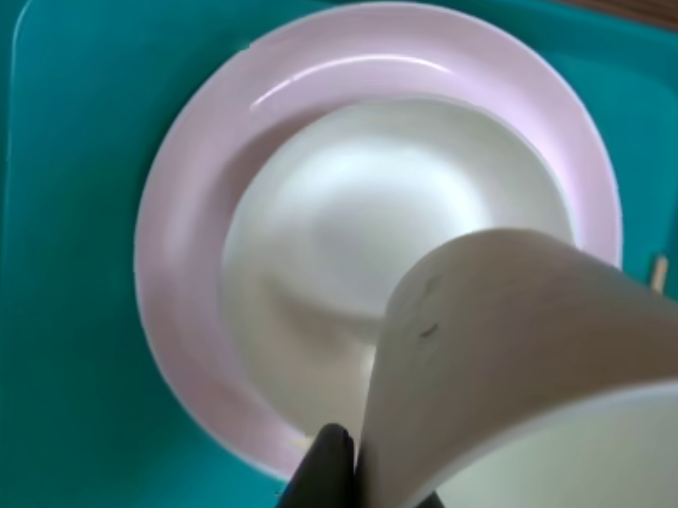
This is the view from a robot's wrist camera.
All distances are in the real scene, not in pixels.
[request] What's the as-the-crow-flies distance from the spot at pixel (299, 174) to the spot at pixel (267, 207)? Use a full sentence.
[reply] The spot at pixel (267, 207) lies at a distance from the spot at pixel (299, 174) of about 0.017 m.
[request] how far between the spot at pixel (4, 373) and the spot at pixel (467, 82)
Use a full sentence.
[reply] Between the spot at pixel (4, 373) and the spot at pixel (467, 82), the distance is 0.206 m.
[request] I need to know which is nearer the camera, the spot at pixel (675, 189) or the spot at pixel (299, 174). Use a full sentence.
[reply] In this photo, of the spot at pixel (675, 189) and the spot at pixel (299, 174), the one closer to the camera is the spot at pixel (299, 174).
[request] Need depth of the spot at pixel (267, 207) from the camera. Use a full sentence.
[reply] Looking through the camera, the spot at pixel (267, 207) is about 0.207 m away.
[request] Camera-to-spot at pixel (153, 186) range? Use a full sentence.
[reply] The depth at the spot at pixel (153, 186) is 0.195 m.
[request] what is distance of the spot at pixel (4, 373) to the camera
Use a full sentence.
[reply] The spot at pixel (4, 373) appears at a camera distance of 0.217 m.
[request] Could you check if the spot at pixel (510, 94) is closer to the camera than 0.38 m? True or false?
[reply] True.
